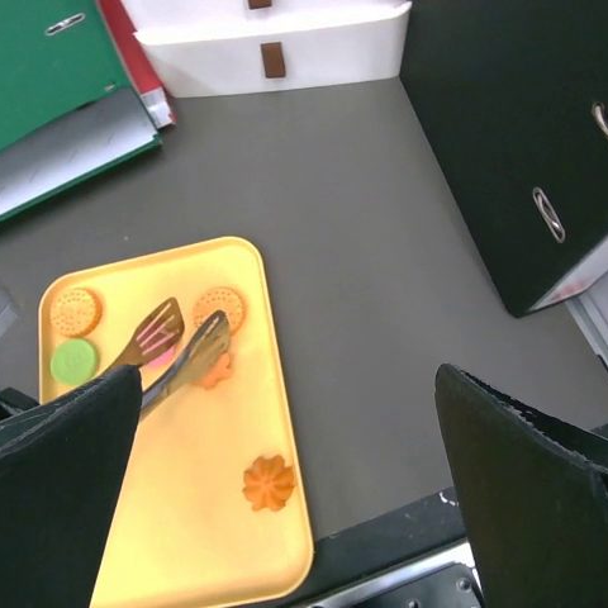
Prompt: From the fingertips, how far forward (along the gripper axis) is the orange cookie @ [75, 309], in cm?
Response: 22.1 cm

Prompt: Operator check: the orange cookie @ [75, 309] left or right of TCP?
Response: left

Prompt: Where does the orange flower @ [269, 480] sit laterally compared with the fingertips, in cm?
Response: 2.0 cm to the left

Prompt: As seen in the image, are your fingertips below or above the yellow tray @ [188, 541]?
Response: above

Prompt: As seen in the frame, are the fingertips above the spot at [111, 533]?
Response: yes

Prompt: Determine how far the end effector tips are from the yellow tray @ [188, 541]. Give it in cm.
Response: 31.4 cm

